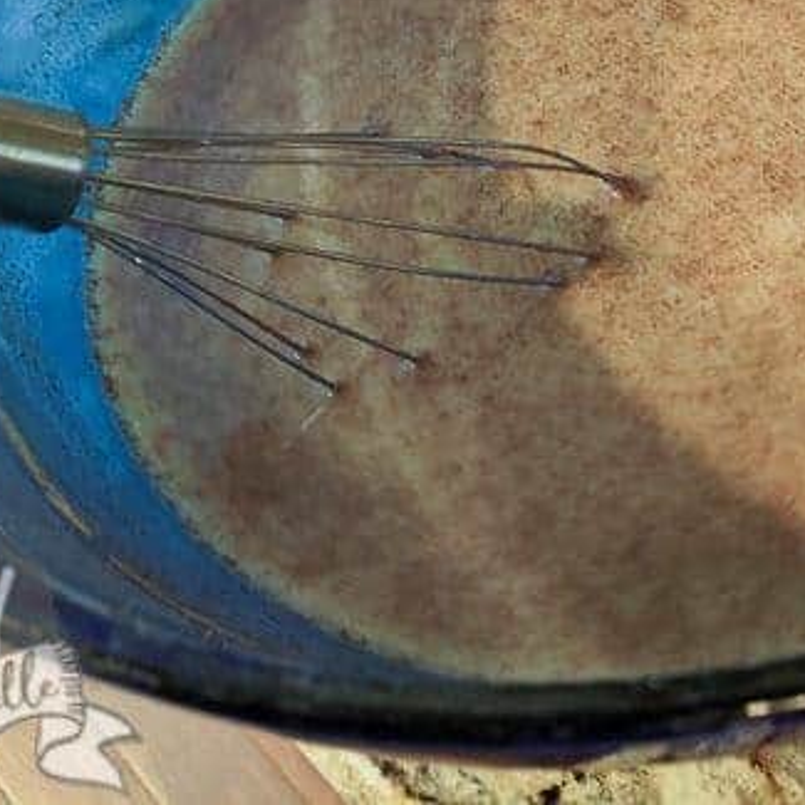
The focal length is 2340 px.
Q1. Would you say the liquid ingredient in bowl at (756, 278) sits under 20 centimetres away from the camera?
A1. No

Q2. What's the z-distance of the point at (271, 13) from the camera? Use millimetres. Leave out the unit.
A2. 436

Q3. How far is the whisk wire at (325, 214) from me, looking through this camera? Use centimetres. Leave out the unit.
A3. 35.3

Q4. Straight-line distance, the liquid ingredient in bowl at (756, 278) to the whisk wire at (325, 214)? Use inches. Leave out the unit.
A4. 2.9

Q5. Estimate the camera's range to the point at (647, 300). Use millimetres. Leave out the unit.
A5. 382

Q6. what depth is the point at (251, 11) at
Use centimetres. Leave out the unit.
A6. 43.7

